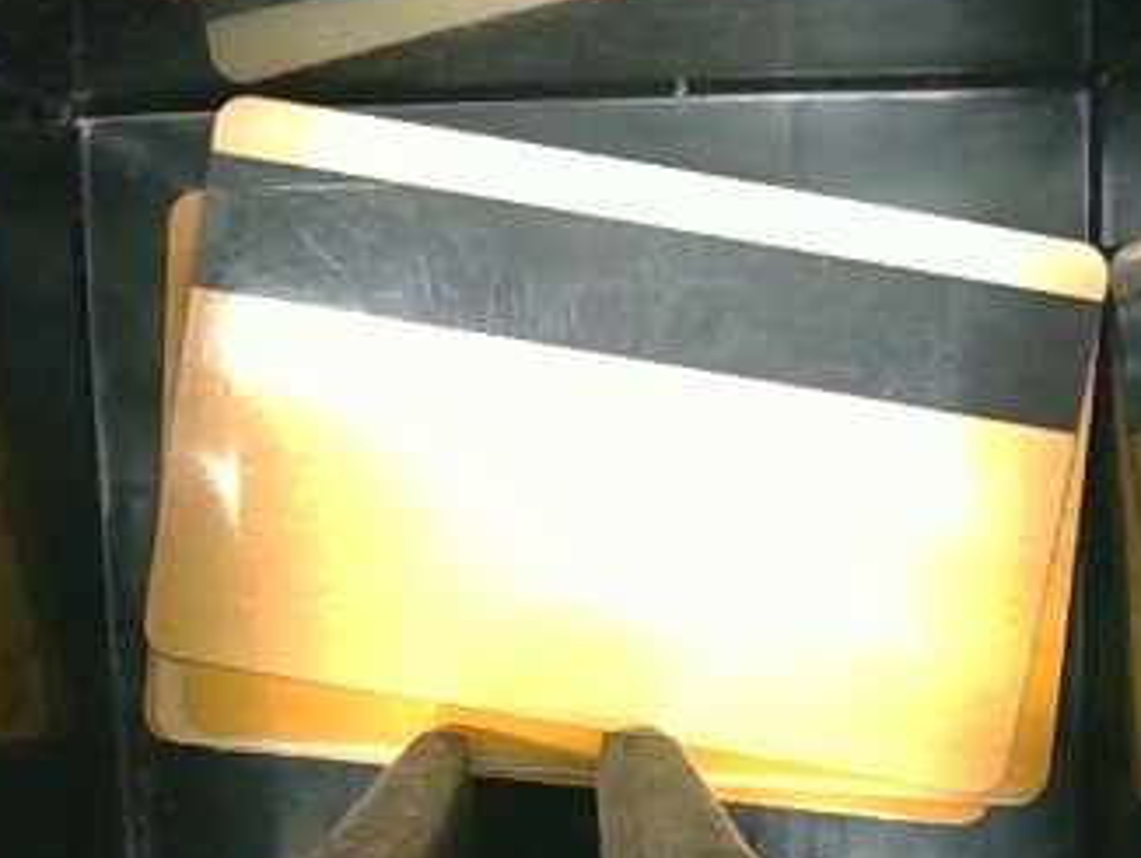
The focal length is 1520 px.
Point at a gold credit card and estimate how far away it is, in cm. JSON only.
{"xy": [624, 443], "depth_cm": 14.1}
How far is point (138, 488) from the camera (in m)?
0.152
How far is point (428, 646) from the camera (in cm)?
14.5
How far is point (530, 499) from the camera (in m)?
0.142
